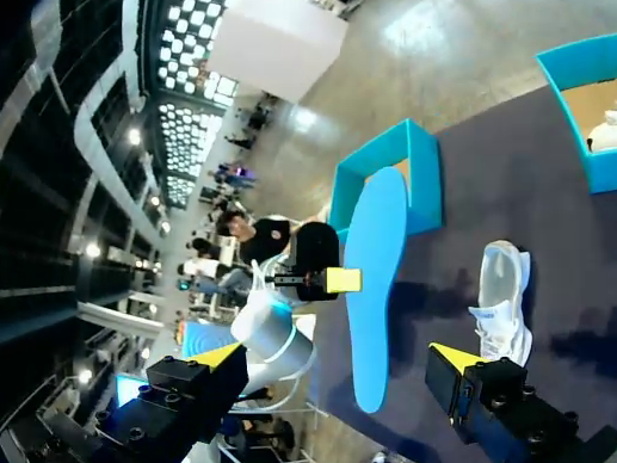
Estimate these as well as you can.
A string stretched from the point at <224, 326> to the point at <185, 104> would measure 6.71 metres.
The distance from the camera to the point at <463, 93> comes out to 1.51 metres.
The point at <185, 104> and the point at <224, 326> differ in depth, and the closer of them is the point at <224, 326>.
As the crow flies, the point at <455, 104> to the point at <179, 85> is 7.46 metres.
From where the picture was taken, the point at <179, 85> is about 5.89 metres away.
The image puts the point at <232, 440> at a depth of 2.22 metres.
